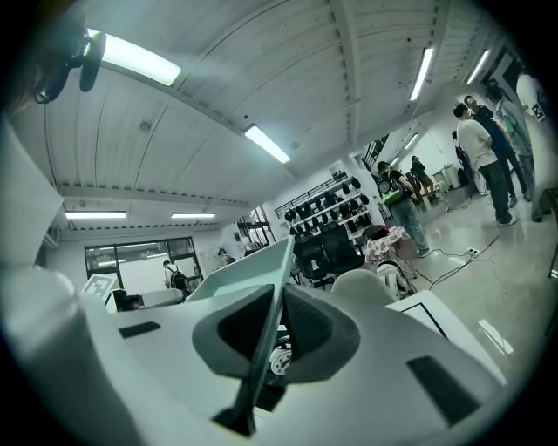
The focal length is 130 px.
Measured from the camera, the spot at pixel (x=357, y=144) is 291 centimetres away.
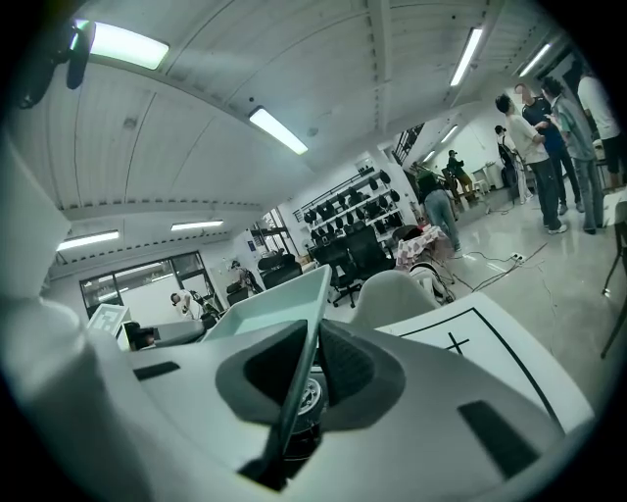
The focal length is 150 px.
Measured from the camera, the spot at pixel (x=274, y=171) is 285 centimetres away.
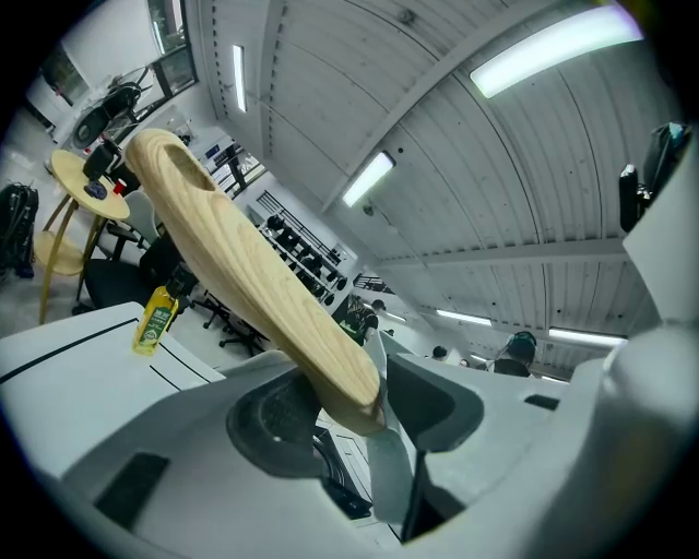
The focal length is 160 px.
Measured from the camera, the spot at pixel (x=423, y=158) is 148 centimetres away.
